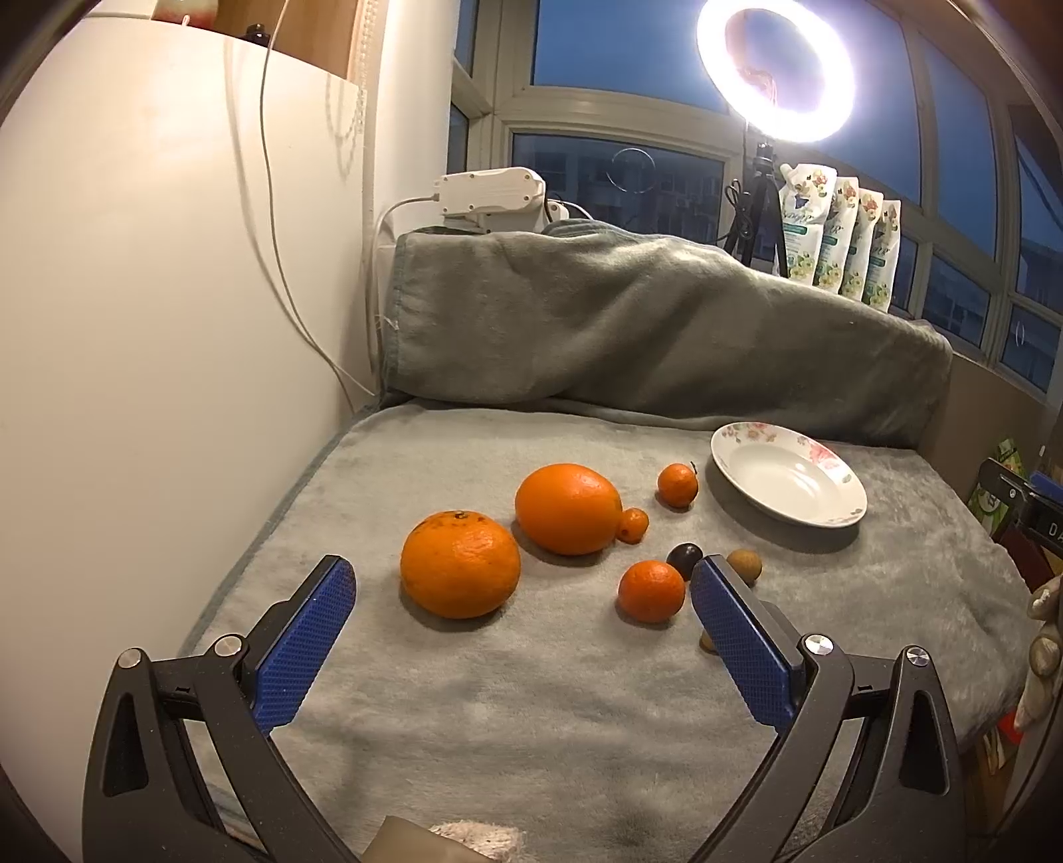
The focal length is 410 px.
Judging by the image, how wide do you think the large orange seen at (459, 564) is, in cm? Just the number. 6.8
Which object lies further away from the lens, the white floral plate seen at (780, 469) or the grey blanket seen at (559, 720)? white floral plate
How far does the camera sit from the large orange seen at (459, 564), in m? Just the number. 0.206
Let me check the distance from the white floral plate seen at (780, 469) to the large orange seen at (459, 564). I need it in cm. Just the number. 34.7
